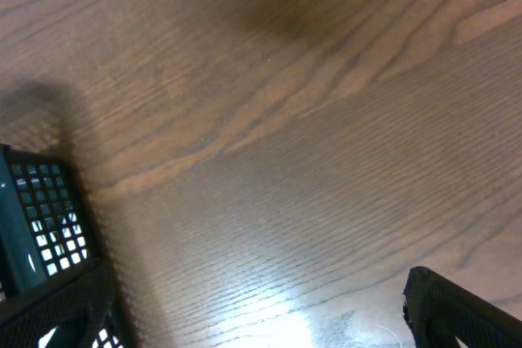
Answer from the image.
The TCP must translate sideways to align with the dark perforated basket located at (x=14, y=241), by two hundred forty-nine millimetres left.
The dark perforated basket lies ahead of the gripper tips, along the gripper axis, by one hundred eighty-seven millimetres.
